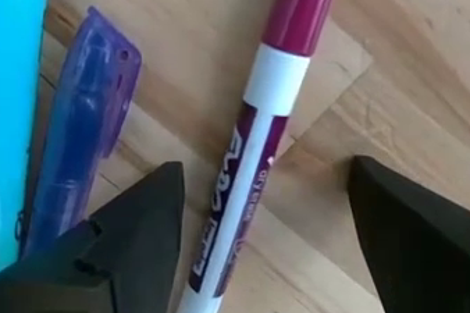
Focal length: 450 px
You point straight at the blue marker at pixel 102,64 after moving 3 centimetres to the left and 3 centimetres up.
